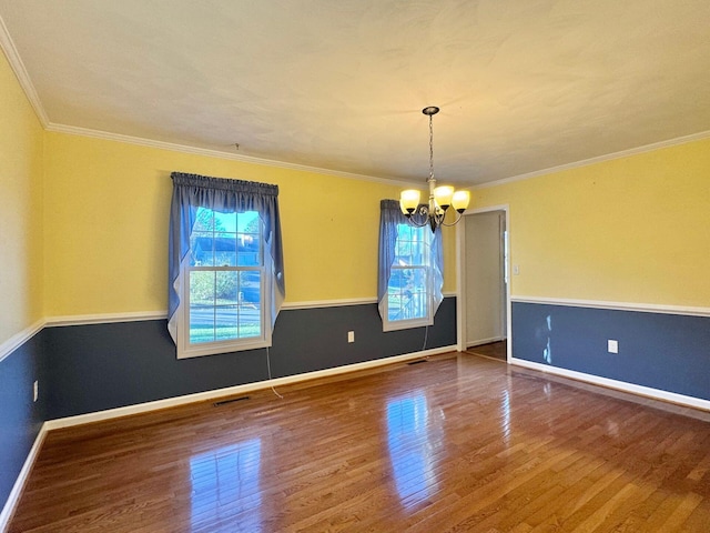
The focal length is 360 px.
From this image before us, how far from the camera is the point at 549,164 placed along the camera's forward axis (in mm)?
4207

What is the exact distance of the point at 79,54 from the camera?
200cm

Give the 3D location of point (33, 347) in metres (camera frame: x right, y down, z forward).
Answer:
(-2.26, 0.57, 2.55)

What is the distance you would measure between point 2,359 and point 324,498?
72.4 inches

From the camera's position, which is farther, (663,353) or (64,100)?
(663,353)

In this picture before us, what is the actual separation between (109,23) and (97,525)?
2.52 m

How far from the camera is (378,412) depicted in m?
3.29

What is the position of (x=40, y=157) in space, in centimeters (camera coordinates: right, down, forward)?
(-244, -85, 281)

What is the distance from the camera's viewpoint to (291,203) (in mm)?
4133

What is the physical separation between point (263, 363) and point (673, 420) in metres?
3.80

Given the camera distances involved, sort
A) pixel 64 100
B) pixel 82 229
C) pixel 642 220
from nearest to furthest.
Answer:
1. pixel 64 100
2. pixel 82 229
3. pixel 642 220

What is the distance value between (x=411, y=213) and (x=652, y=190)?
8.54 feet

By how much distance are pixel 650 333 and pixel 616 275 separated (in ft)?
2.10

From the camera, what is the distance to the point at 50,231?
2951mm

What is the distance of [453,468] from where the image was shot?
2.37 metres

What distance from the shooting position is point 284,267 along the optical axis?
4086 mm

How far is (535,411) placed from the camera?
3258mm

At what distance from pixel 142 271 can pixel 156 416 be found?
51.5 inches

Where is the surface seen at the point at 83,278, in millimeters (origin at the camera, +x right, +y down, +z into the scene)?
(-2309, 99, 3084)

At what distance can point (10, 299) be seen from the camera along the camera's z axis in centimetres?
205

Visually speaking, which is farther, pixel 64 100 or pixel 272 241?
pixel 272 241

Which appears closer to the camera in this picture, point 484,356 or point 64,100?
point 64,100

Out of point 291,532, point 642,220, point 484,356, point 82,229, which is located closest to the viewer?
point 291,532
